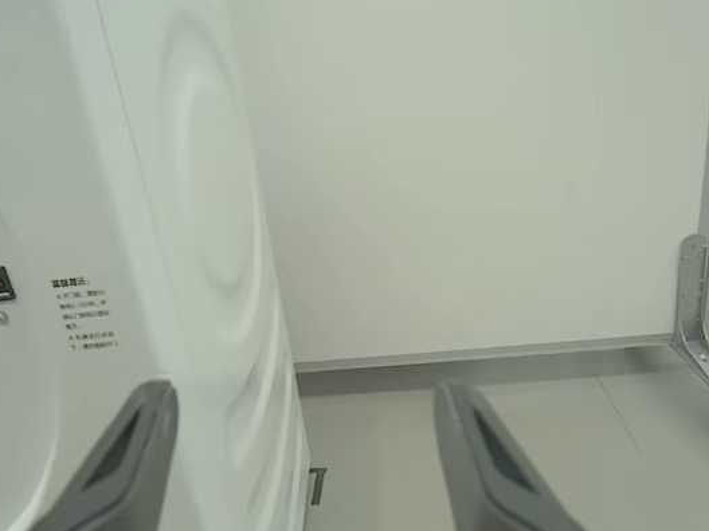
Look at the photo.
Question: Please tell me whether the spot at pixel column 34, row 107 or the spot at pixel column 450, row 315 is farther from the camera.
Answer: the spot at pixel column 450, row 315

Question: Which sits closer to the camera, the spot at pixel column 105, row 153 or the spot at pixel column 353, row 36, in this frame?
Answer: the spot at pixel column 105, row 153

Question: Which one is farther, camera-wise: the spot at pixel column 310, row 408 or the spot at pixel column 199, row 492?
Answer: the spot at pixel column 310, row 408

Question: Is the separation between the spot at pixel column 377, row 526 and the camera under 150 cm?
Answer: yes

